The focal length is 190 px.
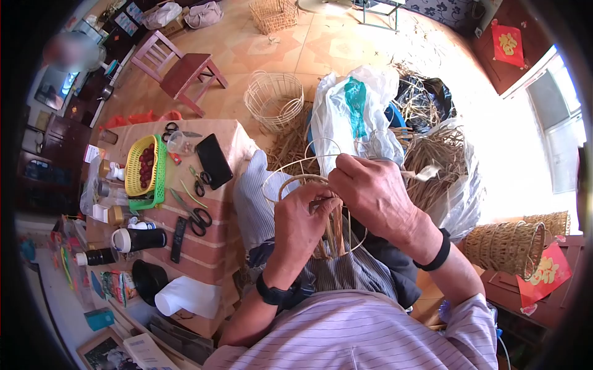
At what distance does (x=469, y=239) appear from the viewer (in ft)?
2.37

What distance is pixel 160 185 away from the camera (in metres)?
0.49

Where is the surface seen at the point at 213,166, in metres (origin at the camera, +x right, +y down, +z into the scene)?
(-0.250, -0.065, 0.502)

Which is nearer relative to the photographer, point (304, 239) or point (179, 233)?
point (304, 239)

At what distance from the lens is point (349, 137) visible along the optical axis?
2.413ft

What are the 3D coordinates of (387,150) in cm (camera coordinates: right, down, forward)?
(36.1, -16.3, 72.4)

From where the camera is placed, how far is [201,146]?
521mm

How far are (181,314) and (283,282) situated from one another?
1.675 ft

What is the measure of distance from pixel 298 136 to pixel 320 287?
0.75 metres

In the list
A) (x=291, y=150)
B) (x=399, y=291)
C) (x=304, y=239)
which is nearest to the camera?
(x=304, y=239)

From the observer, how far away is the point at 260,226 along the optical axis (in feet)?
1.39

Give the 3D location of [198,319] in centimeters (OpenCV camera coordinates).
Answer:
(-34.0, 43.3, 44.8)

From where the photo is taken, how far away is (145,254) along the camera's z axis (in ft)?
1.58

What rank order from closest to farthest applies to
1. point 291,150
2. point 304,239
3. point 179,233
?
point 304,239 → point 179,233 → point 291,150

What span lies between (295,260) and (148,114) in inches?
45.94

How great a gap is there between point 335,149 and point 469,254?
90.6cm

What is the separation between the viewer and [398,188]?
0.22 m

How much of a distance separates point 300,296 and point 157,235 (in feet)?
1.59

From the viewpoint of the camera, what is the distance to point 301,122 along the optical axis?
93.2 cm

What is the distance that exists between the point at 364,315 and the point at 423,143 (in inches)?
32.37

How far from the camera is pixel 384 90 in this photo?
0.71 metres

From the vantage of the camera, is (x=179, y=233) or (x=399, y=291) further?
(x=179, y=233)

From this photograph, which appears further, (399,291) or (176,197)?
(176,197)
